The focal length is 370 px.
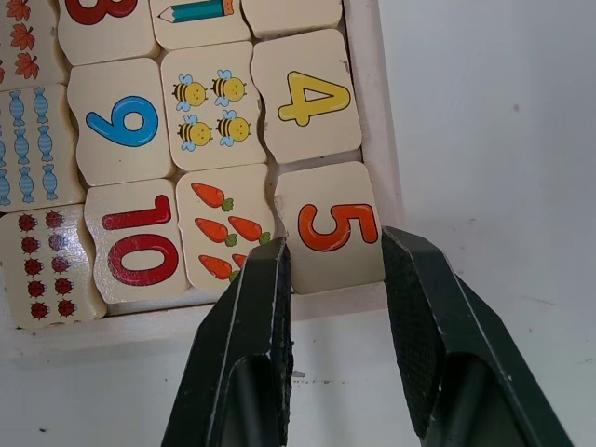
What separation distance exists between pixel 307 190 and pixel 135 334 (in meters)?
0.07

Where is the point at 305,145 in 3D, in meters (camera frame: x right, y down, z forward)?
(0.002, -0.022, 0.106)

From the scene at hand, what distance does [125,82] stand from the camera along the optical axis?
0.11 meters

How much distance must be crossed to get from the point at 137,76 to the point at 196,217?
44 millimetres

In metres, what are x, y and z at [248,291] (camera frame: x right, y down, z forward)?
(-0.010, 0.014, 0.073)

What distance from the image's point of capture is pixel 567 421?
0.12 metres

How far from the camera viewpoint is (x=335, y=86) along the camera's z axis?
0.10 meters

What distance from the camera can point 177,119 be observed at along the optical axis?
106mm

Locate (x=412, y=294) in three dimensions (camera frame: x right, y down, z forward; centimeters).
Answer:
(2.4, 1.5, 7.6)

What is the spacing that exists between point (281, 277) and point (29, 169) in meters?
0.09

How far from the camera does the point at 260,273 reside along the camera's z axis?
0.256 ft

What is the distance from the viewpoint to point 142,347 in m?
0.12

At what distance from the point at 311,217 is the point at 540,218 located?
0.07 m

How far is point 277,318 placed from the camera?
68 millimetres

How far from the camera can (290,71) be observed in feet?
0.34

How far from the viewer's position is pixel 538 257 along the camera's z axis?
0.11 m

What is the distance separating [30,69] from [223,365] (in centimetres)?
10.6

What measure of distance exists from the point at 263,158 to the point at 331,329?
5.6 cm
